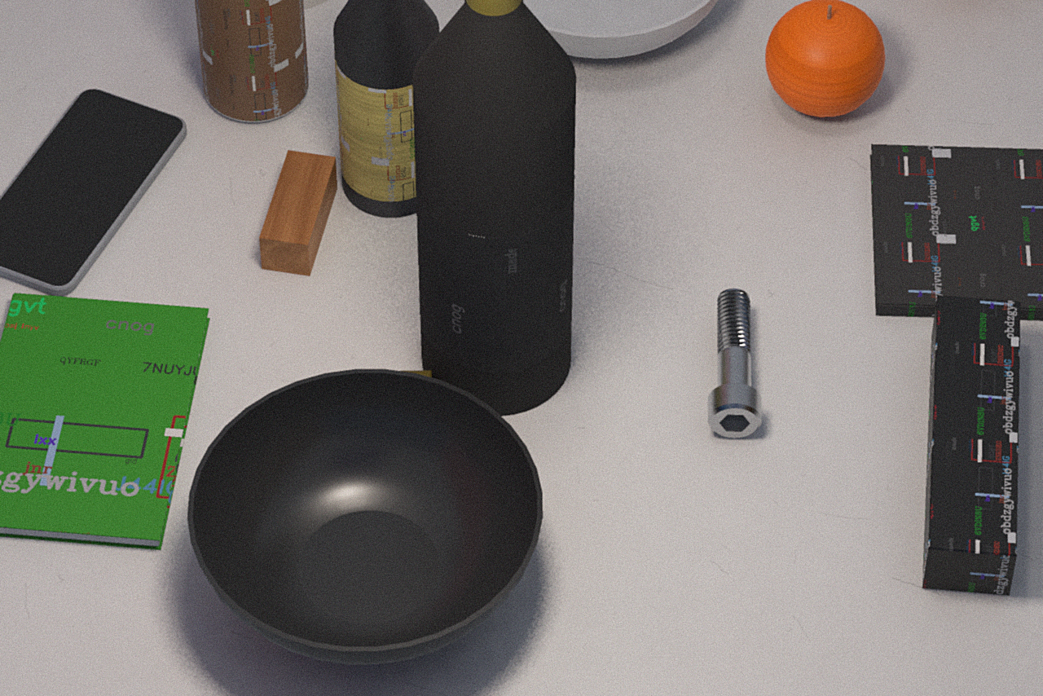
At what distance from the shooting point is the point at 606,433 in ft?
6.533

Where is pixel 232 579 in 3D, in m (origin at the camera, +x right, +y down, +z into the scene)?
(-0.158, 0.127, 1.893)

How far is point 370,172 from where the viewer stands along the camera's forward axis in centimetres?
207.0

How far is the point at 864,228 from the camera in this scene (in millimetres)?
2094

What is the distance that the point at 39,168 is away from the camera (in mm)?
2114

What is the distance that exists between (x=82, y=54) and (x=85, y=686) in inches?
19.11

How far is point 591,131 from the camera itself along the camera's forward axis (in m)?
2.145

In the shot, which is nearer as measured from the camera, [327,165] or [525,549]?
[525,549]

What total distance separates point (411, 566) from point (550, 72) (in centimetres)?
29.6

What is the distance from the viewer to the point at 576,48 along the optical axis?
84.12 inches

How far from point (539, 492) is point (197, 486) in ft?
0.614

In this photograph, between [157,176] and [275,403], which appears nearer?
[275,403]

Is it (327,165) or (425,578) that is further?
(327,165)

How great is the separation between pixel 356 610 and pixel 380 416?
11.8 cm

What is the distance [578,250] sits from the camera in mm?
2082

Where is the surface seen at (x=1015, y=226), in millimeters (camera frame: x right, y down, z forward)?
(298, -73, 2081)

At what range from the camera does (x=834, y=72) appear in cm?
210.5

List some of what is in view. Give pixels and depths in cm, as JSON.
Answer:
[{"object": "box", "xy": [972, 447], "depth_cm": 193.7}, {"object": "book", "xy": [94, 416], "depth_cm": 198.6}]
